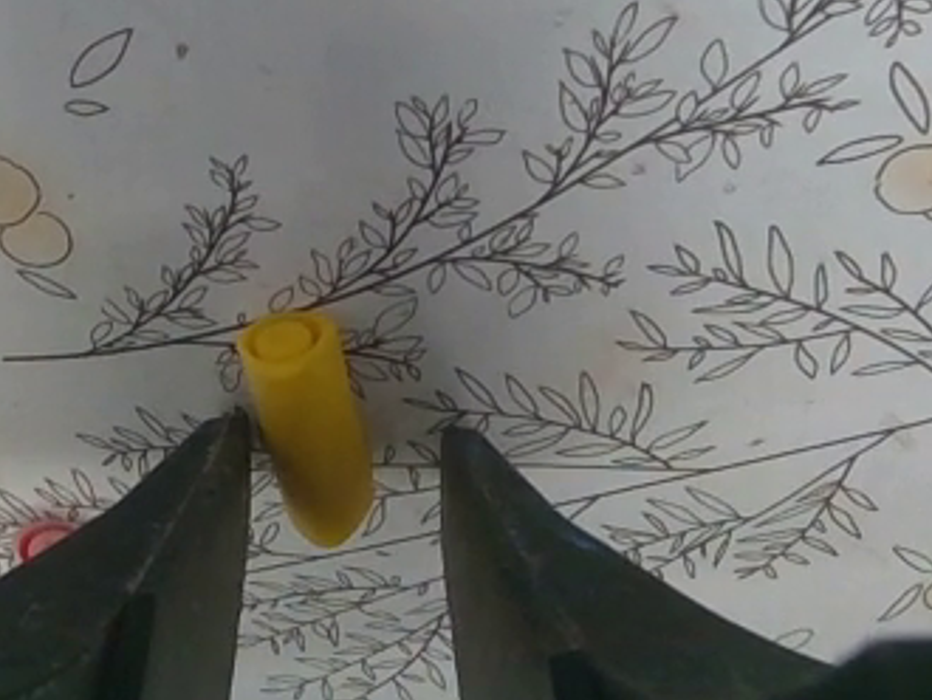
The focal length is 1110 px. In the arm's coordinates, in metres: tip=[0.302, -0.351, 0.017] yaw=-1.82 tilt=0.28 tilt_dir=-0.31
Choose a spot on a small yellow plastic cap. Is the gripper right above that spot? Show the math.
Small yellow plastic cap: pixel (295, 365)
Going straight down, the gripper lands at: (340, 446)
Offset right in the picture ≈ -0.005 m
Offset up in the picture ≈ 0.019 m
Picture right, in the arm's axes = (cos(yaw), sin(yaw)) = (cos(-1.82), sin(-1.82)) = (-0.247, -0.969)
Picture up, in the arm's axes = (-sin(yaw), cos(yaw)) = (0.969, -0.247)
Move = offset right · picture right + offset up · picture up = -0.005 · (-0.247, -0.969) + 0.019 · (0.969, -0.247) = (0.020, 0.000) m
New position = tip + move = (0.302, -0.351) + (0.020, 0.000) = (0.322, -0.351) m
Length of the move = √(0.020² + 0.000²) = 0.02000 m
Lined up (within 0.02 m)? 0.02000 ≥ 0.02, so no
